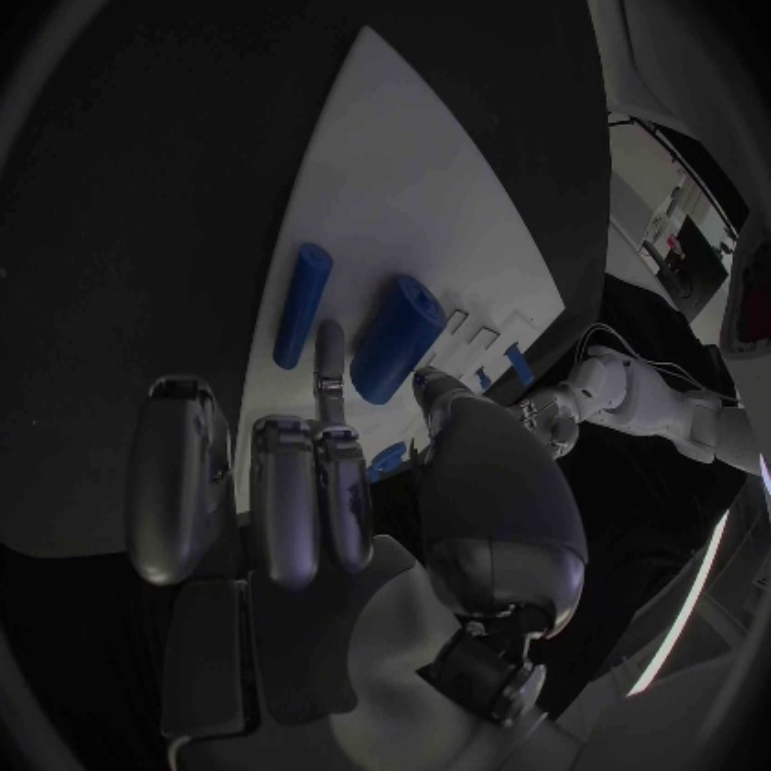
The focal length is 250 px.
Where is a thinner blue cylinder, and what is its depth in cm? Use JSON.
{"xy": [304, 306], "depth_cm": 8.9}
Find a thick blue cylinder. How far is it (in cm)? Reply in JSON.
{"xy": [394, 336], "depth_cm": 10.7}
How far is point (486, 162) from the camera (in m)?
0.079
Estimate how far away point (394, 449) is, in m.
0.363
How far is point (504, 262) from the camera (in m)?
0.131
